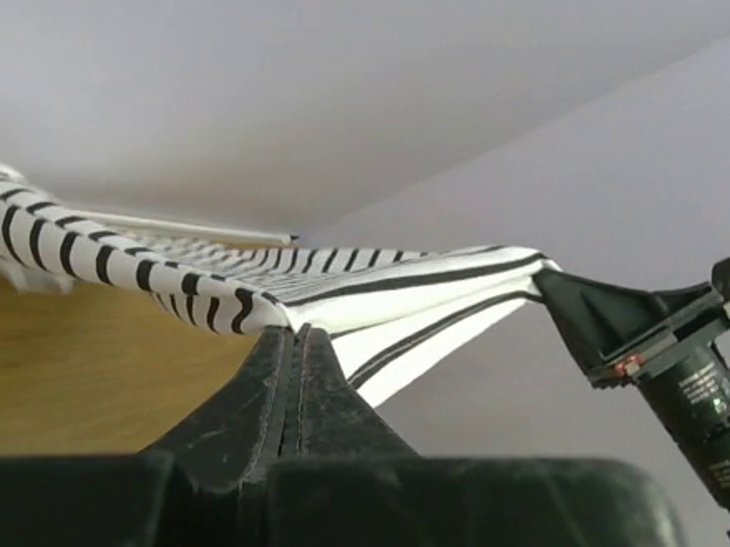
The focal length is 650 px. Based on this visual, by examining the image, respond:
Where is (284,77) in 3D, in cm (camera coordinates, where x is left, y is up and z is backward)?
(6.8, 16.7, -54.4)

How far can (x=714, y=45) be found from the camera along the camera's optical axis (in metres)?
0.758

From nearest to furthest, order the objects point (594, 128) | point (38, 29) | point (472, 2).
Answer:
point (38, 29) → point (472, 2) → point (594, 128)

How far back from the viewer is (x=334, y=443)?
0.080 meters

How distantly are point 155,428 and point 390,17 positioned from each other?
1.479 feet

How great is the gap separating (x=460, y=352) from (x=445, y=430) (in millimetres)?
111

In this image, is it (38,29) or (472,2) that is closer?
(38,29)

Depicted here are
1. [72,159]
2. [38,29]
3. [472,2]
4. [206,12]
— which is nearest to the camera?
[38,29]

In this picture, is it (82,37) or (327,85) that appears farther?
(327,85)

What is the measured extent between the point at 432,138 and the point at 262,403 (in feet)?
2.332

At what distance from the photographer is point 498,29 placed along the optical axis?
0.577m

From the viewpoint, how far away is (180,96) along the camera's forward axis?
0.524 m

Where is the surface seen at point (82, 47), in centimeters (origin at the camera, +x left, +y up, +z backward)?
(19.2, 15.4, -42.6)

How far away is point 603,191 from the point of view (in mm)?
819

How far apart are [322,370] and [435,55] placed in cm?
52.8

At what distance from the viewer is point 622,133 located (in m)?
0.806

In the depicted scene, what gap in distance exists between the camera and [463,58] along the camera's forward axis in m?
0.611

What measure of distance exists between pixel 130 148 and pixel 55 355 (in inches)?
7.97

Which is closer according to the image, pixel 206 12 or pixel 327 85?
pixel 206 12

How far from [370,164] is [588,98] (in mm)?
275

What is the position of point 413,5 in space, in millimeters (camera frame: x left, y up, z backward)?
(-38, 208, -503)

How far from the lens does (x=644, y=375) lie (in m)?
0.449

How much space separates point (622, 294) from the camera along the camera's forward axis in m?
0.483
